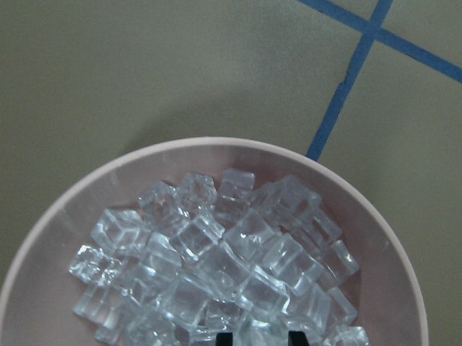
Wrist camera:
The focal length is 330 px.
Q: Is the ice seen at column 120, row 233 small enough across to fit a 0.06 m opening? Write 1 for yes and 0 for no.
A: 1
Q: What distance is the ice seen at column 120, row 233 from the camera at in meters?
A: The ice seen at column 120, row 233 sits about 0.195 m away.
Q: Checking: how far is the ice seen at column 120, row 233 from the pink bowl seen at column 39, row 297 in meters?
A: It's about 0.051 m.
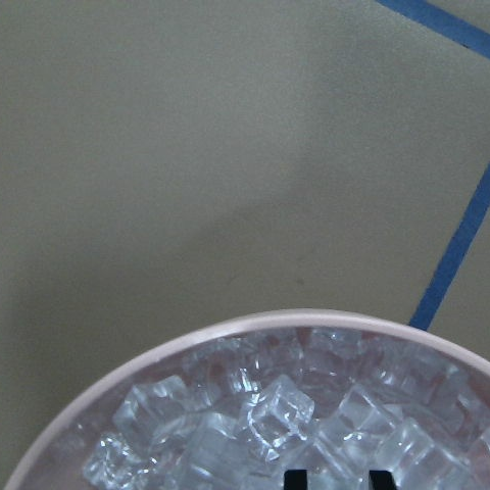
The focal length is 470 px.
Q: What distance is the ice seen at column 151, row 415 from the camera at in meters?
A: The ice seen at column 151, row 415 sits about 0.182 m away.
